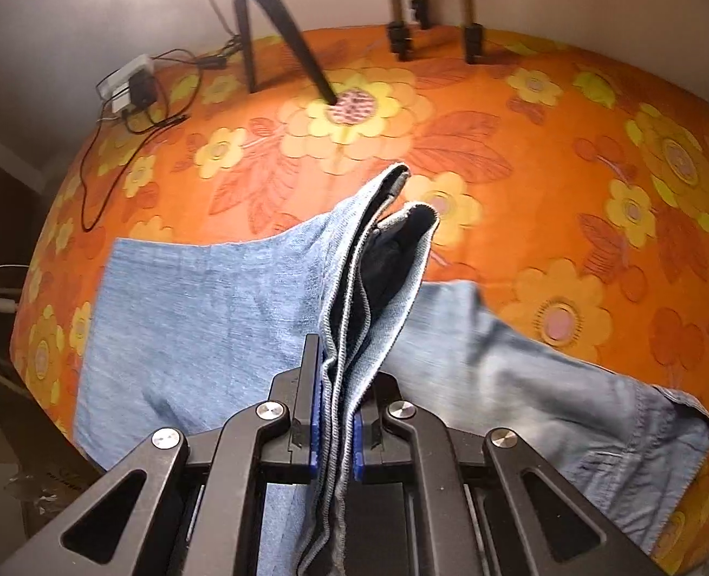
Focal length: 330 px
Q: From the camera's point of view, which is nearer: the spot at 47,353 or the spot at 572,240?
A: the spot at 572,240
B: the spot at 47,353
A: A
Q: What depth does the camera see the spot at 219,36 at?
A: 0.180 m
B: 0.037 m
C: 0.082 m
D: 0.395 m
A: D
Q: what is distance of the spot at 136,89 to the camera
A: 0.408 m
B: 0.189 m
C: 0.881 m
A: A
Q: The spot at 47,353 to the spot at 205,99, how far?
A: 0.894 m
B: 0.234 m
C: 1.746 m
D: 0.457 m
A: D
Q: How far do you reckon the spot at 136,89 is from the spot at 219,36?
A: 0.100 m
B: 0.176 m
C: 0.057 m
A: B
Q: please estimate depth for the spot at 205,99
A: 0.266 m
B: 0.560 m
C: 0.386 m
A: C
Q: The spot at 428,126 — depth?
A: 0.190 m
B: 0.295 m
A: B
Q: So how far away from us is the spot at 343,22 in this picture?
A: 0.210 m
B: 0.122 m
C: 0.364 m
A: C
